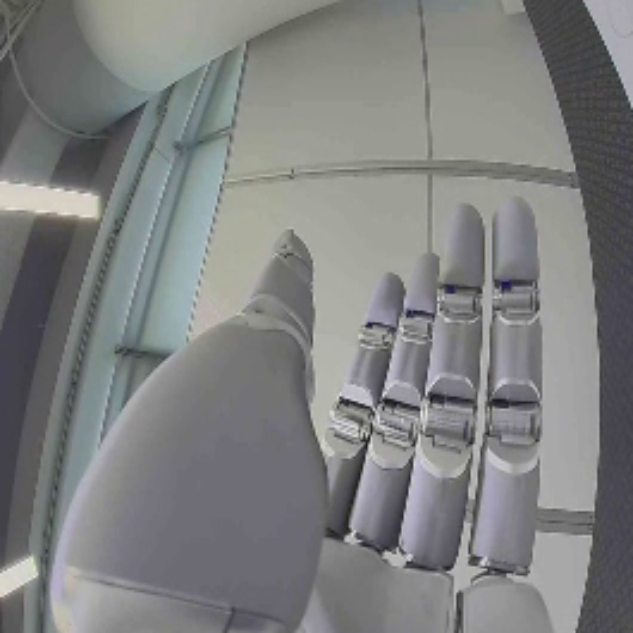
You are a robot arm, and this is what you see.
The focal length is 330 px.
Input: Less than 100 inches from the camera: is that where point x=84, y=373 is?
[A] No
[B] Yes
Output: B
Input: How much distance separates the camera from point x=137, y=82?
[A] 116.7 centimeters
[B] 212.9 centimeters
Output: A
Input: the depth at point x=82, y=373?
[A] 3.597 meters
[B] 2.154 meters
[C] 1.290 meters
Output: C
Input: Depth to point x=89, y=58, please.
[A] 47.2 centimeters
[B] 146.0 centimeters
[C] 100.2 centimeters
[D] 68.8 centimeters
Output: C
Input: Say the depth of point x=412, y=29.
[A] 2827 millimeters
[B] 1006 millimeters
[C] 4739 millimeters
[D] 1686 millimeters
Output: B
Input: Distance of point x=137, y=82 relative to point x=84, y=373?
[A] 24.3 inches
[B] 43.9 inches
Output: B
